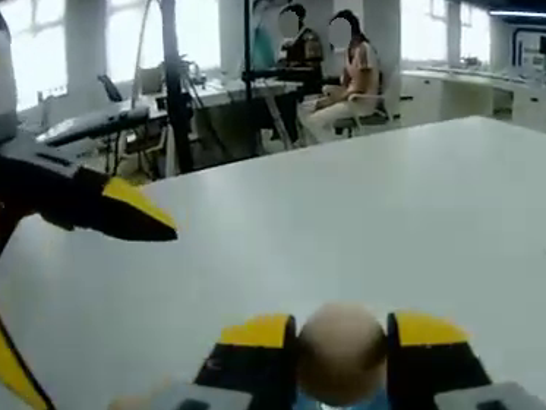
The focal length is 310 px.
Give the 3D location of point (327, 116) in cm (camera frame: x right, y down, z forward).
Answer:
(34.4, -57.7, 192.0)

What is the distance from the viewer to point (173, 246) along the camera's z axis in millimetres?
324

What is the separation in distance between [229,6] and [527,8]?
5524 mm

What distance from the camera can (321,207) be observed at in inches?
14.45

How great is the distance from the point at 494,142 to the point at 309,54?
2.043m

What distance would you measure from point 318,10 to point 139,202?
198.53 inches

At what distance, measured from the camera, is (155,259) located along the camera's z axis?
11.91 inches

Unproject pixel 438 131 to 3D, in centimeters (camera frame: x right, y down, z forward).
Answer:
(38.5, -17.1, 63.0)

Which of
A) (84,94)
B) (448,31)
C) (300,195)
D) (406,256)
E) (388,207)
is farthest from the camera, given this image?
(448,31)

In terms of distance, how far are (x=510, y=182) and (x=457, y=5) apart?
20.515 feet

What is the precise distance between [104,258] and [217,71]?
415.9 centimetres

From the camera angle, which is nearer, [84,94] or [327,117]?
[327,117]

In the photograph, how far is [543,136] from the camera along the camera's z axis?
529mm

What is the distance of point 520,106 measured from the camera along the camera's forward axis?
170.5 centimetres

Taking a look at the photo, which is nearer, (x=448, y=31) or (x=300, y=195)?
(x=300, y=195)

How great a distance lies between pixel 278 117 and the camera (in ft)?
6.680

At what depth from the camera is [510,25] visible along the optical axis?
158.89 inches

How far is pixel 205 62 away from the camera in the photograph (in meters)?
3.858

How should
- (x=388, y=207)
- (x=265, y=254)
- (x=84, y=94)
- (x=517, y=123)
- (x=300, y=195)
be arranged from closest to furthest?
(x=265, y=254), (x=388, y=207), (x=300, y=195), (x=517, y=123), (x=84, y=94)

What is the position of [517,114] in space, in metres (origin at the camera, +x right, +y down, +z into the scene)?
(1.870, -0.676, 1.751)

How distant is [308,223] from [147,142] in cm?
191.4

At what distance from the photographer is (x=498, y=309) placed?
17.6 centimetres

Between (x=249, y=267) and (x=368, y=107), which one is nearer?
(x=249, y=267)
